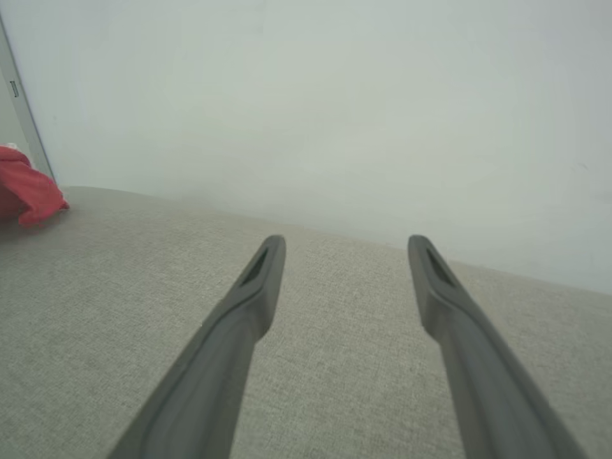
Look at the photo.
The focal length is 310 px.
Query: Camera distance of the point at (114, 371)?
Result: ~21.7 cm
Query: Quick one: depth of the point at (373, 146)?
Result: ~48.7 cm
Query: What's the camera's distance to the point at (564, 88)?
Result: ~34.6 cm
